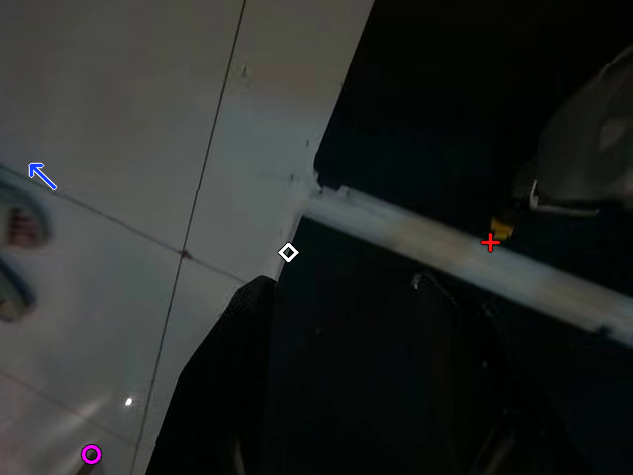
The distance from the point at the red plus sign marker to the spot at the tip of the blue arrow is 0.904 m.
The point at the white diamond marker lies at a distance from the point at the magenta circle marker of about 0.845 m.
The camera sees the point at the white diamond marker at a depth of 0.720 m.
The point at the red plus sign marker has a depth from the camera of 0.611 m.
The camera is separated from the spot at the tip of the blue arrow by 0.835 m.
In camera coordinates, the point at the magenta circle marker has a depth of 1.058 m.
